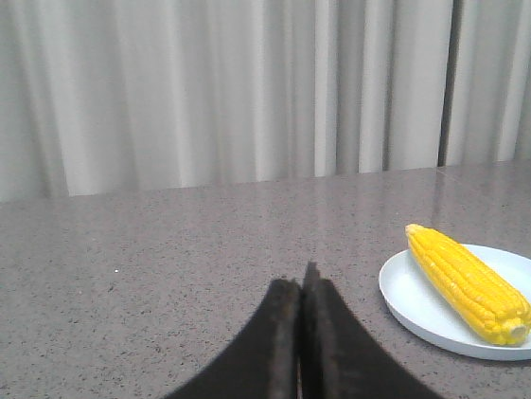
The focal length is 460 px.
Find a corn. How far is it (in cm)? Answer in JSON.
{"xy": [490, 305], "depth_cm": 38.8}
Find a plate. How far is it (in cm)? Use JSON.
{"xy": [413, 299], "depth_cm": 46.1}
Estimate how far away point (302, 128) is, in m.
0.831
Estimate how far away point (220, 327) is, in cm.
42.8
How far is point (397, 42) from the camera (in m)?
0.819
